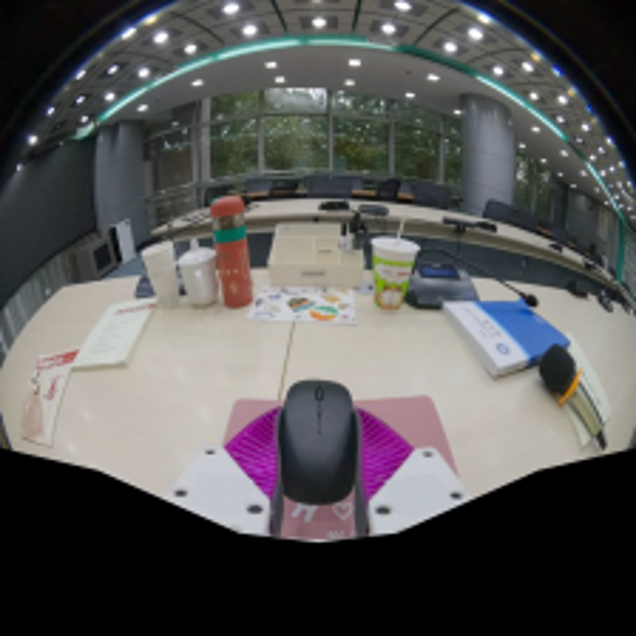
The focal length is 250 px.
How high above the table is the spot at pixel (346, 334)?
About 0.0 centimeters.
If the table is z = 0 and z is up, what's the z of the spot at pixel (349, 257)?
About 6.3 centimeters.
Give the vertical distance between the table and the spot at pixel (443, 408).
About 0.0 centimeters.
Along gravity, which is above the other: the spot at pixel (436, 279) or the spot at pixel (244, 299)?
The spot at pixel (436, 279).
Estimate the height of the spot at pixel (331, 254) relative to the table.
About 6.6 centimeters.
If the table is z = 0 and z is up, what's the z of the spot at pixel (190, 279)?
About 7.1 centimeters.
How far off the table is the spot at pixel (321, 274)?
About 3.1 centimeters.
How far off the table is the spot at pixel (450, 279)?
About 4.2 centimeters.
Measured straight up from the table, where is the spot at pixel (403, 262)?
About 10.9 centimeters.
